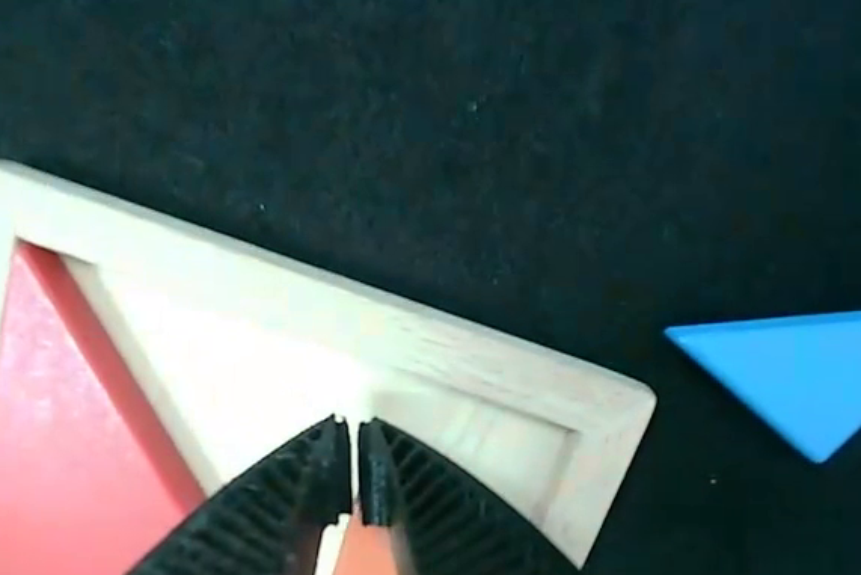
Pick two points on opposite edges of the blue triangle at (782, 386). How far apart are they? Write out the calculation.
Real span ≈ 2.2 cm
Endpoints: (777, 317), (787, 440)
Apparent span = √((787 − 777)² + (440 − 317)²) = 123 px
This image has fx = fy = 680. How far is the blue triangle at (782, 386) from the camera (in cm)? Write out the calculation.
Depth = focal length × real span / apparent span = 680 × 2.2 / 123 = 12.2 cm
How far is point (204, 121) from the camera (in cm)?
11.9
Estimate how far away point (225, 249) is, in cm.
12.0
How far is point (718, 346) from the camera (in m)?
0.116
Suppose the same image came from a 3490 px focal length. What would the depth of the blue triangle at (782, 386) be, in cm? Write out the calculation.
Depth = focal length × real span / apparent span = 3490 × 2.2 / 123 = 62.4 cm
